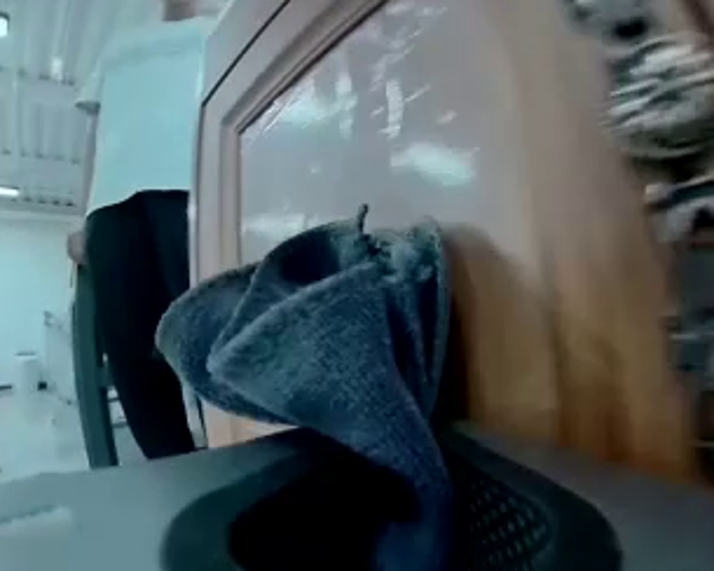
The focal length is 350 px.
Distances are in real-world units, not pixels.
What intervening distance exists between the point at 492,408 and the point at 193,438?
2.902 feet

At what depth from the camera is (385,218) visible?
0.420ft

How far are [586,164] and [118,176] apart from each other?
874 mm

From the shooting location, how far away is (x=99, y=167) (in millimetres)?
715

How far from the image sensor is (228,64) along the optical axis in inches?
8.74

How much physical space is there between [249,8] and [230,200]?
0.127 metres

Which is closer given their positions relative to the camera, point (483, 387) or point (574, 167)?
point (574, 167)

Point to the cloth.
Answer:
(328,335)

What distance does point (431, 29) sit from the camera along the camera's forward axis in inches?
4.37

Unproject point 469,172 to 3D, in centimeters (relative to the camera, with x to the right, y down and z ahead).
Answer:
(3.6, -3.7, 10.7)

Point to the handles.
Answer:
(677, 101)

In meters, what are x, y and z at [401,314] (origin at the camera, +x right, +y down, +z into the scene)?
(0.012, 0.008, 0.097)

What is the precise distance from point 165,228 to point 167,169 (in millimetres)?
128

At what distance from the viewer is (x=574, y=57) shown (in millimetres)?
81

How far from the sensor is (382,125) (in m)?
0.127

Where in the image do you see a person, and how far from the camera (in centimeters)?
[141,197], 68.8 centimeters

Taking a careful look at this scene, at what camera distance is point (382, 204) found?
0.423ft

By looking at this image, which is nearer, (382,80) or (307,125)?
(382,80)

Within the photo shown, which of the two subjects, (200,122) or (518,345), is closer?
(518,345)

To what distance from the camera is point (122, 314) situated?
69.1 cm
